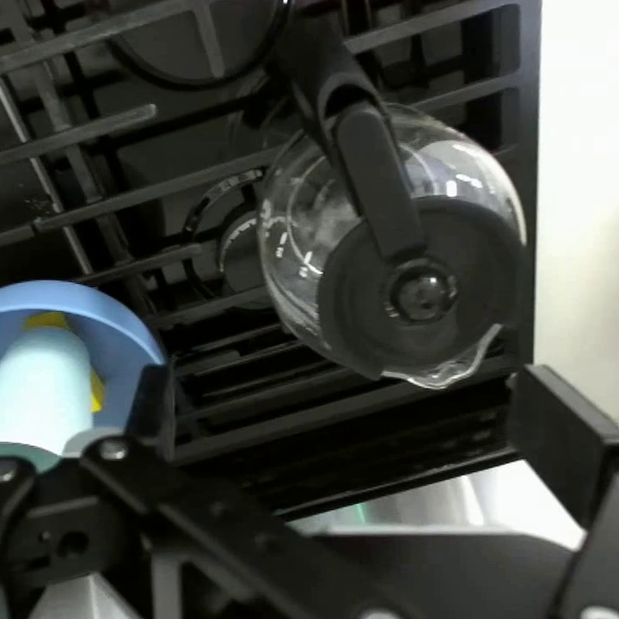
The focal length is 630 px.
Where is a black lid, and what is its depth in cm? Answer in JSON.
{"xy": [449, 286], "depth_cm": 32.0}
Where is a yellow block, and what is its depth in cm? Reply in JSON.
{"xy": [36, 323], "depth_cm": 45.4}
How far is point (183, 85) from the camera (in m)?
0.42
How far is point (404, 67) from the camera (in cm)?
42.9
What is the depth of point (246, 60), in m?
0.41
